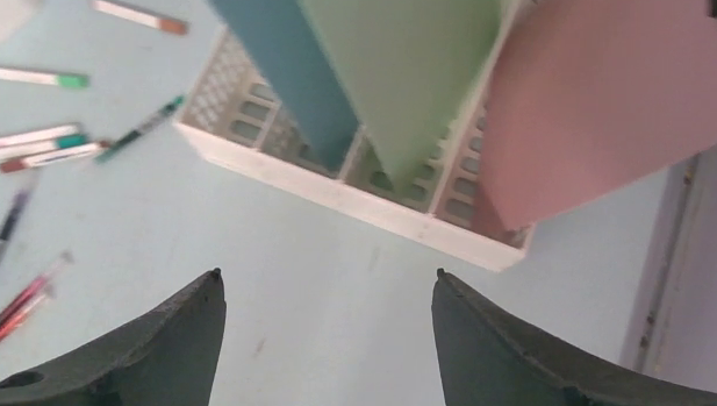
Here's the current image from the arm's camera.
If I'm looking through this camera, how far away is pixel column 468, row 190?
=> 0.510 meters.
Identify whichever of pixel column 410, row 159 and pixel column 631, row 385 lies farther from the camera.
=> Pixel column 410, row 159.
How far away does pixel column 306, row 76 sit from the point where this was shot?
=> 0.384 meters.
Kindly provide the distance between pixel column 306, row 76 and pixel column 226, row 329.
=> 0.259 meters.
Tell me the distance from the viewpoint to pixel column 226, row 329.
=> 0.484 meters.
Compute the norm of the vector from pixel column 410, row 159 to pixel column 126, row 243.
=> 0.305 meters.
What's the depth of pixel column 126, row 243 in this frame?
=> 0.511 meters.
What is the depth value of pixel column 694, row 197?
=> 0.548 meters.
